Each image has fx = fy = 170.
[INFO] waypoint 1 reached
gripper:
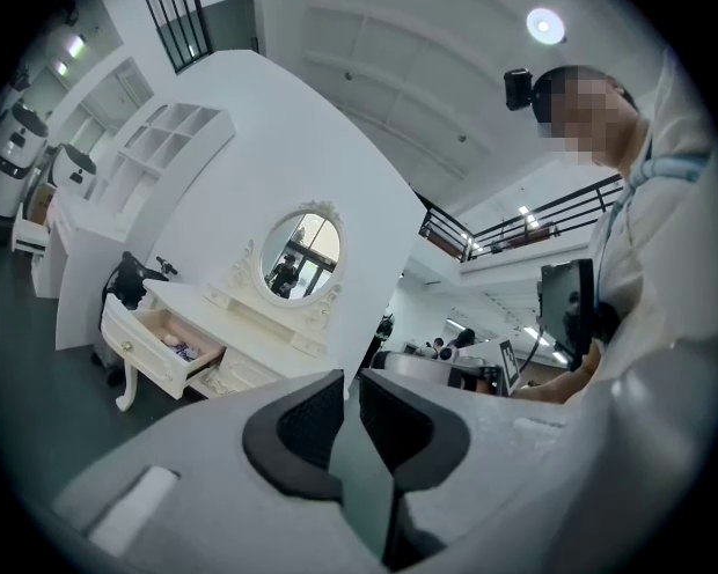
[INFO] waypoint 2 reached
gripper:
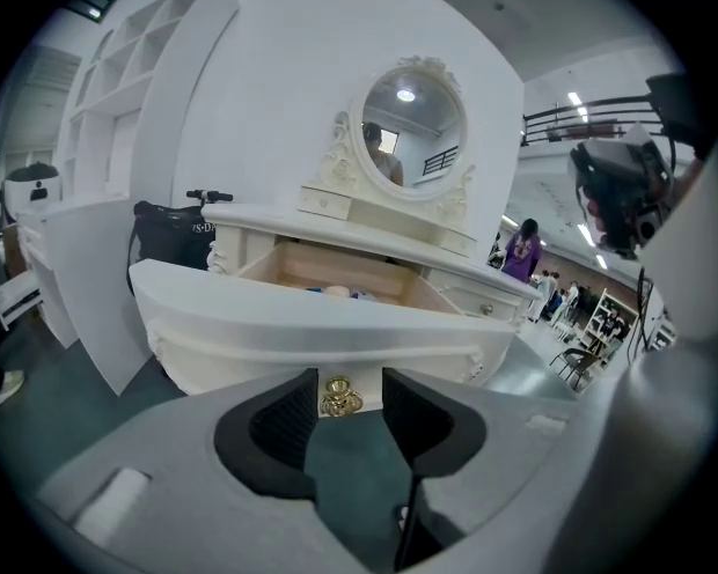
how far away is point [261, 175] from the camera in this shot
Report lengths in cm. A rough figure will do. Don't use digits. Fifty-six centimetres
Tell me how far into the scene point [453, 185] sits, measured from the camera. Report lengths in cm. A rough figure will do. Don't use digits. Sixty-six centimetres
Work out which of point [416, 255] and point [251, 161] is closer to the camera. Point [416, 255]
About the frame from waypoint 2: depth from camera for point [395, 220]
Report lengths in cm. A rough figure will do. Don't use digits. Sixty-four centimetres
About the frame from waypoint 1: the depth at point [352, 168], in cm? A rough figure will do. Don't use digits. One hundred fourteen centimetres
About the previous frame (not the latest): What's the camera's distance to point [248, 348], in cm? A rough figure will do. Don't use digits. Fifty-six centimetres
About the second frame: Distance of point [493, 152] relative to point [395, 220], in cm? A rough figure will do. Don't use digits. Sixty-nine centimetres
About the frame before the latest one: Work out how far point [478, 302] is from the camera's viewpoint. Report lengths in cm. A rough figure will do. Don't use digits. Three hundred sixty-six centimetres
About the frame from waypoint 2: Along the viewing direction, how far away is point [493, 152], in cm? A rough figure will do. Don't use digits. Sixty-two centimetres
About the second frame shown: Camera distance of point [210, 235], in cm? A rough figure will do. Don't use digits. Thirty-eight centimetres
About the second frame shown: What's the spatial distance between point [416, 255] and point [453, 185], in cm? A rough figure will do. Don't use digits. Fifty-eight centimetres
